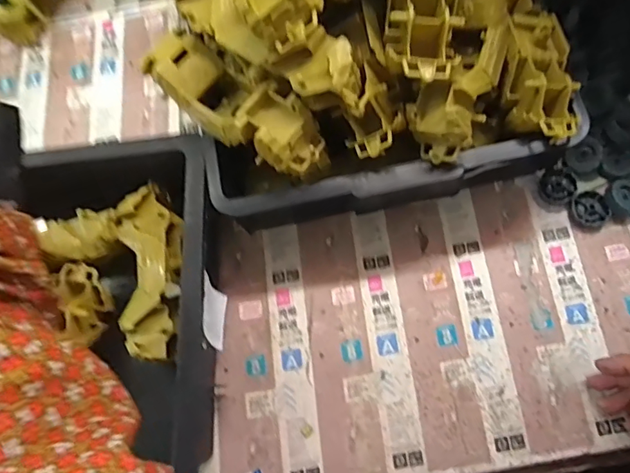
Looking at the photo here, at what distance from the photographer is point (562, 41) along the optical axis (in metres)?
0.400

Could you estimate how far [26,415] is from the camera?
226 mm

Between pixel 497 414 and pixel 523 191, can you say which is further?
pixel 523 191

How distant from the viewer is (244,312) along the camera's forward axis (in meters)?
0.495

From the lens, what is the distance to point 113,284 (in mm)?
526

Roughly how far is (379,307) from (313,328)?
0.071 metres

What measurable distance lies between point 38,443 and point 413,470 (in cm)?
31.6

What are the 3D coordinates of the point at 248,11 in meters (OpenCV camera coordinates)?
(-0.044, -0.158, 0.345)

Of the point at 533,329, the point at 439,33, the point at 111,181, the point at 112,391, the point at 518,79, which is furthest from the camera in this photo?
the point at 111,181

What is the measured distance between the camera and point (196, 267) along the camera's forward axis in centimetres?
41.9

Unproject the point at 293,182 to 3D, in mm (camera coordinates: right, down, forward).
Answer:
(-19, -51, 464)

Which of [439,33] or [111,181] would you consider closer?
[439,33]

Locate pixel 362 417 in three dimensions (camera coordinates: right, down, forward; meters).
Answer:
(0.047, 0.172, 0.447)

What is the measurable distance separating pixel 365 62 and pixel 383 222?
0.172m

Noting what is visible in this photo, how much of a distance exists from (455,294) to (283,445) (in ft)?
0.723

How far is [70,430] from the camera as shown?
24.1 cm

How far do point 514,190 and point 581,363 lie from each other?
0.614 ft

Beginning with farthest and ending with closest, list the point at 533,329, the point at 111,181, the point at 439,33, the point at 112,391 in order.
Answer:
the point at 111,181
the point at 533,329
the point at 439,33
the point at 112,391

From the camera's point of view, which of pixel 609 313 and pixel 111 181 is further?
pixel 111 181

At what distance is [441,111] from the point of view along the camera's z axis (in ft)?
1.222

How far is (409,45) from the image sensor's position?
1.176 ft

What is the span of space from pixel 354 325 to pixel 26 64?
0.527 metres

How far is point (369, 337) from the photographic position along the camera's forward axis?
46.9 cm
